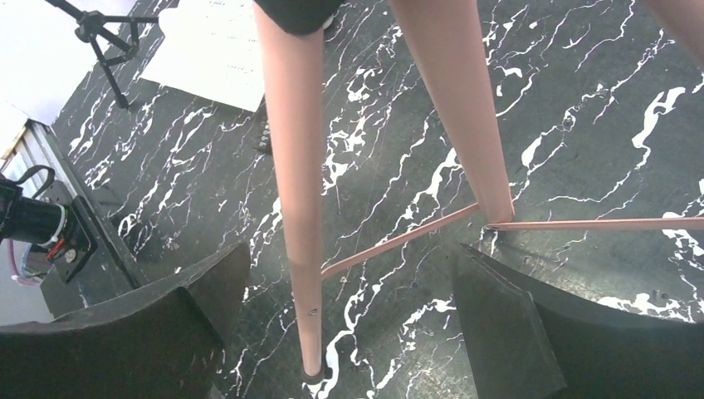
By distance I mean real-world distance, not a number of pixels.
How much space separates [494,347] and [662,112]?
0.26 metres

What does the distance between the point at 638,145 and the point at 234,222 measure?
371 mm

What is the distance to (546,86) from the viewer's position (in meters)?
0.29

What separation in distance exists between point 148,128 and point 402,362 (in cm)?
48.7

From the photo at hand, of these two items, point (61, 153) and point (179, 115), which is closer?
point (179, 115)

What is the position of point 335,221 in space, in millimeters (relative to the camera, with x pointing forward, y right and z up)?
(344, -16, -17)

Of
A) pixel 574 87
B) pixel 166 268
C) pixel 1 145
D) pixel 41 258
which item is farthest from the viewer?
pixel 1 145

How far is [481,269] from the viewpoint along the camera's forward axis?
11.1 cm

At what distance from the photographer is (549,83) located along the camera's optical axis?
0.967 ft

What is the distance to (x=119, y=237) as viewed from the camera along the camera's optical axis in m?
0.48

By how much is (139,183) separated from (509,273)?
20.72 inches

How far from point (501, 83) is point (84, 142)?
654 millimetres

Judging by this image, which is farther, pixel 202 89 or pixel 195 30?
pixel 195 30

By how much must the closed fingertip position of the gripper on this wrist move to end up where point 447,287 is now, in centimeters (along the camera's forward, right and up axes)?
(13.3, 7.6, -4.7)

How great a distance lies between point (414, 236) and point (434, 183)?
0.163 feet

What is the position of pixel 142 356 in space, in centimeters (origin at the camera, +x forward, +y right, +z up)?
(7.3, -4.3, -3.1)

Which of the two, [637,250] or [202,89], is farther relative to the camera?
[202,89]

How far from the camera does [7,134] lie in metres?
0.70

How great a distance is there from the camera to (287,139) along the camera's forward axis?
8.6cm

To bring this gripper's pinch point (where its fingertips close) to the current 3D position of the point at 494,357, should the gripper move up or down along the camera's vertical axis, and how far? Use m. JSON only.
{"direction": "down", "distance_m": 0.025}

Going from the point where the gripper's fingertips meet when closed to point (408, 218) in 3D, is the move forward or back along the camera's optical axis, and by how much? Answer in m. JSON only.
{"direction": "forward", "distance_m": 0.164}

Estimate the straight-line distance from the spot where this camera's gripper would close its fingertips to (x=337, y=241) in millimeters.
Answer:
189

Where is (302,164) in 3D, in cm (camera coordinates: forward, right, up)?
(9.3, -1.3, 1.0)

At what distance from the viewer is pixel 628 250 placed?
0.785 feet

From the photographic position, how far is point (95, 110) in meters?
0.62

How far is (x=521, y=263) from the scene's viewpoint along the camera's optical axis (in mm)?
265

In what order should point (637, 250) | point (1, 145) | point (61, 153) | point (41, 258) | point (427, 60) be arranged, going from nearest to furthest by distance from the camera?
point (427, 60) → point (637, 250) → point (41, 258) → point (61, 153) → point (1, 145)
